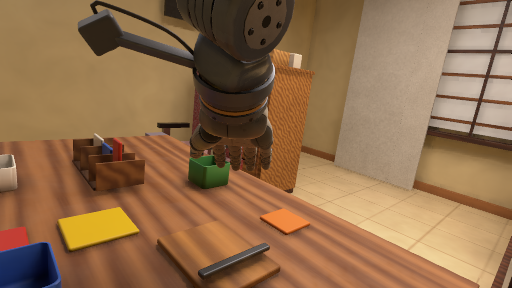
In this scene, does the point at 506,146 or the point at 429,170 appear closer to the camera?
the point at 506,146

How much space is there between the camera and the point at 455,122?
326.1 cm

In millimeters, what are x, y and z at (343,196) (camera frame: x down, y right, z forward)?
(567, 945, 3022)

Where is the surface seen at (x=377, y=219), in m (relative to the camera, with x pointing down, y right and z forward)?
(0.690, 1.111, 2.558)

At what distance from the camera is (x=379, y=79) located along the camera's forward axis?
363.8 cm

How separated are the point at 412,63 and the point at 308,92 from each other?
157.2cm

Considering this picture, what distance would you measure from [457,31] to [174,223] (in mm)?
3905

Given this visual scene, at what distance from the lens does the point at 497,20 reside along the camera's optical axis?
293.9 cm

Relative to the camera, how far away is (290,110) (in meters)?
2.592

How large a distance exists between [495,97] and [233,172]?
3.448 m

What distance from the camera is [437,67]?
3.158 meters

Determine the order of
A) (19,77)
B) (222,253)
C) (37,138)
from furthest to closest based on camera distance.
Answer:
(37,138) → (19,77) → (222,253)

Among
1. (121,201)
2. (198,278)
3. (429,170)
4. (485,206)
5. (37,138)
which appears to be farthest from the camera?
(429,170)

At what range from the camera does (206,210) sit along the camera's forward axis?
0.575 meters

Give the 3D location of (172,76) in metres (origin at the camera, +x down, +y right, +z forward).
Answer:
(-0.784, -0.970, 3.250)

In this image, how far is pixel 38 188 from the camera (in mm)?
582

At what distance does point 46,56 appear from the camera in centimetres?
243.9

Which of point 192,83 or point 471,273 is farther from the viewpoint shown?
point 192,83

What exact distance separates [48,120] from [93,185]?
2505 mm

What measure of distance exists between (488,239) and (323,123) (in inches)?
104.86

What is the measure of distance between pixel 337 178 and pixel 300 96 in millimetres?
1474

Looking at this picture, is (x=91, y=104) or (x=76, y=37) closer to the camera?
(x=76, y=37)

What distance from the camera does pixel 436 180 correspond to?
3496mm
